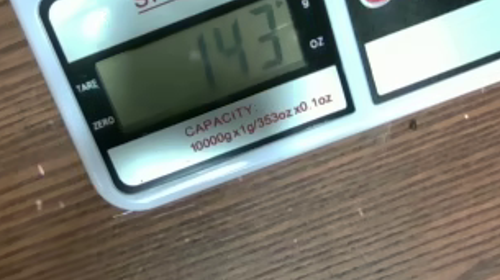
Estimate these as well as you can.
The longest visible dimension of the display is 2 inches.
